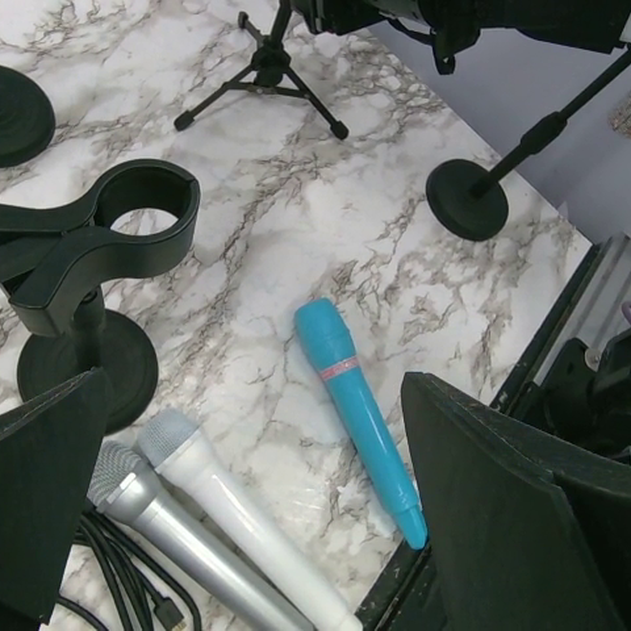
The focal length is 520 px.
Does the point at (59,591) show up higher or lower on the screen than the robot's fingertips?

lower

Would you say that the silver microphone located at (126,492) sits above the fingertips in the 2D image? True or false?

false

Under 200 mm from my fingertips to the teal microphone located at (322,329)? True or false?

false

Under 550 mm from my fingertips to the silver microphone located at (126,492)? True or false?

true

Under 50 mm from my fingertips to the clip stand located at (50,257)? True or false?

false

